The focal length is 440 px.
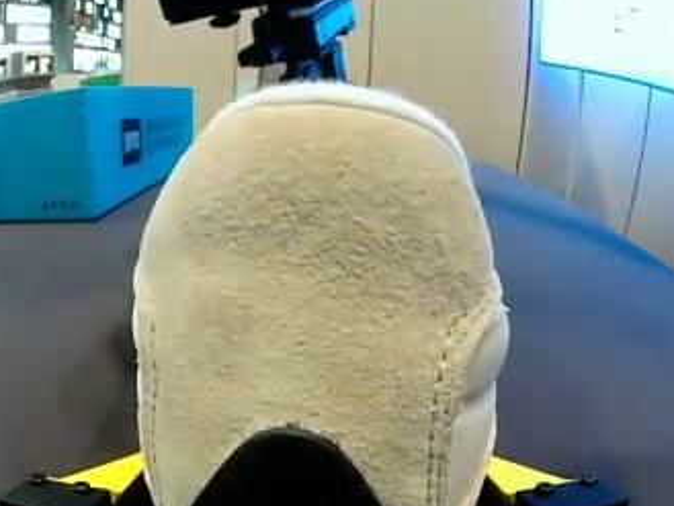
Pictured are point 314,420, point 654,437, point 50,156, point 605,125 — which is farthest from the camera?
point 605,125

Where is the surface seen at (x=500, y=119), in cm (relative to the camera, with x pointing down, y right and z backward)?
(-68.9, 83.4, -203.1)

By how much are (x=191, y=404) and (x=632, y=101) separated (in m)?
2.655

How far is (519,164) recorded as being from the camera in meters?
2.085

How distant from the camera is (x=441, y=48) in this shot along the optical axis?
1.995 metres

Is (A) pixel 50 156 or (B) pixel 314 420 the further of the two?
(A) pixel 50 156

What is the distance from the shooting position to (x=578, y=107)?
1820mm

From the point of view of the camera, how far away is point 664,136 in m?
1.929

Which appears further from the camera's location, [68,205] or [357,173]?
[68,205]

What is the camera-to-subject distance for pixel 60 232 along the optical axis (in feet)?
1.195

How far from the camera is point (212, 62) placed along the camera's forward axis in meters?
2.337

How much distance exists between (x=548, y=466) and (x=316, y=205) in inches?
5.60

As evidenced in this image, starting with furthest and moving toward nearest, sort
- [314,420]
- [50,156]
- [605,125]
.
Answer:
1. [605,125]
2. [50,156]
3. [314,420]

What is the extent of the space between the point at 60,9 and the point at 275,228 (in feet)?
20.516

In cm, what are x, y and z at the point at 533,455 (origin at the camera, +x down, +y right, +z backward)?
(7.9, 8.0, -14.6)

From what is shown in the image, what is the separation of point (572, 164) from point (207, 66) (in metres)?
2.113

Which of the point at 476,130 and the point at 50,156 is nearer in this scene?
the point at 50,156

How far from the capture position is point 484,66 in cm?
196.5

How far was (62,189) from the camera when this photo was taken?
38.4 centimetres

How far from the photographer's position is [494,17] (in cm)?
186.7

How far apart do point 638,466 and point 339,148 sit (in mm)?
178

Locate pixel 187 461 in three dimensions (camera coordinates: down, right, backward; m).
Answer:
(0.040, -0.029, -0.073)

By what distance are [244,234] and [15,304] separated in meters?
0.251
